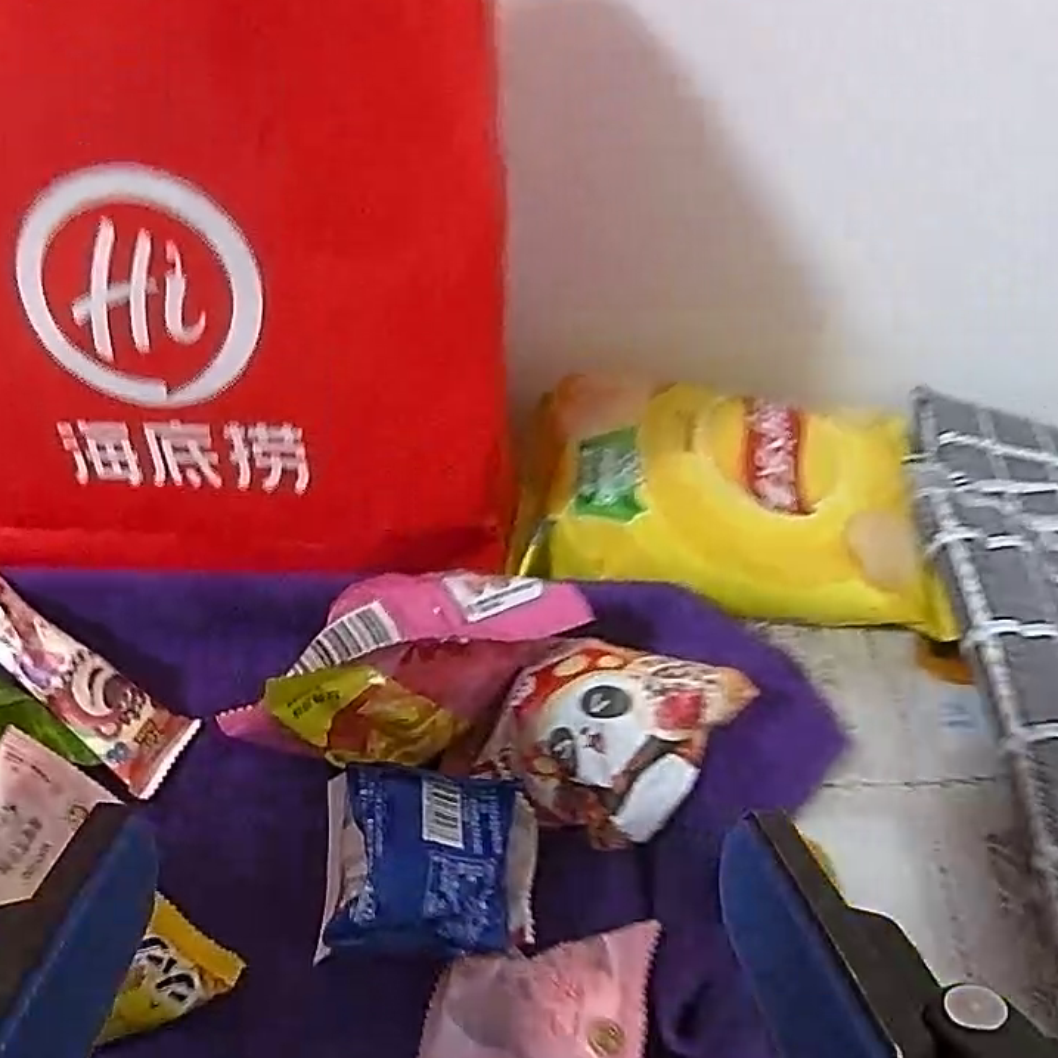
[request] Planning a pinch grasp: is the panda packet at pixel (614, 745) narrower than the 0.049 m finger gap?
[reply] Nope.
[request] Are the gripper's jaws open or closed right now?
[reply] The gripper is open, with its two jaws spread wide apart.
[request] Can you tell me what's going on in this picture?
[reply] An open gripper reaches over colourful snack packets scattered on a purple cloth, with a large red bag, a yellow chip bag and a grey checked item behind them.
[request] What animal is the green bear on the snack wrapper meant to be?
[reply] It's a black and white panda, not green.
